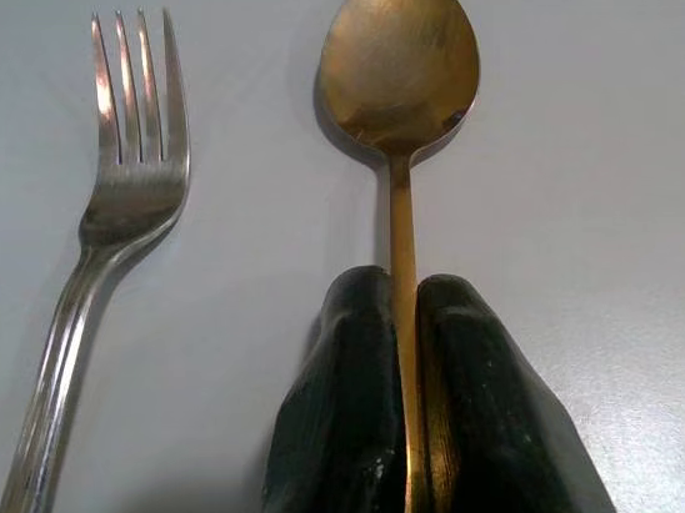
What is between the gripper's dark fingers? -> The handle of a gold spoon
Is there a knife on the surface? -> No, no knife is visible
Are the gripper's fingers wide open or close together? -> Close together
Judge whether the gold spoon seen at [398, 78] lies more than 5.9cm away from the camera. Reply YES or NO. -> YES
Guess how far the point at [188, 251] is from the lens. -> 12.2cm
